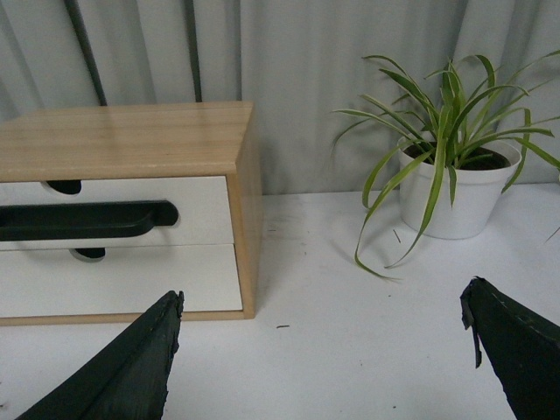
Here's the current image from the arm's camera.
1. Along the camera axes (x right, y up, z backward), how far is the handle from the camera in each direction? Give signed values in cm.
(-14.5, -0.5, -32.9)
